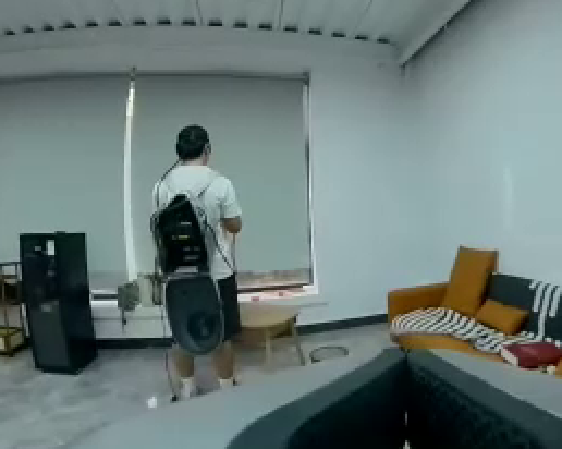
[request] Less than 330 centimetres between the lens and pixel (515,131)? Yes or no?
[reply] Yes
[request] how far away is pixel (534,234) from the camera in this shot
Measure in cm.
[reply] Estimated at 155.9 centimetres.
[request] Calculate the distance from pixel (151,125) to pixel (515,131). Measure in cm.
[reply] Estimated: 317.9 centimetres.
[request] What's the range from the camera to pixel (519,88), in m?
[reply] It's about 1.581 metres away.
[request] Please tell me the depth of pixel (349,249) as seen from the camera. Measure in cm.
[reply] I'd estimate 321.5 centimetres.
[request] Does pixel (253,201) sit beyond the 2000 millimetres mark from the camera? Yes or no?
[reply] Yes
